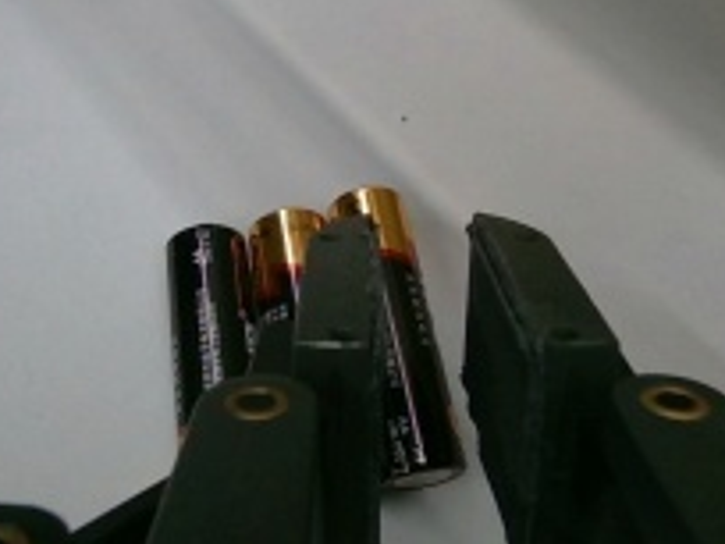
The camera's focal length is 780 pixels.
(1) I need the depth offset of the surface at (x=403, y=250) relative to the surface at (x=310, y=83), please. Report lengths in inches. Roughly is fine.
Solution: about -2 inches
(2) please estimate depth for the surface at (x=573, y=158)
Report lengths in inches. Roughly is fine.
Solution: about 6 inches
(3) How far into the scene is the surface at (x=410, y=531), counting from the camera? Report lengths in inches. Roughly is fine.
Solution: about 5 inches
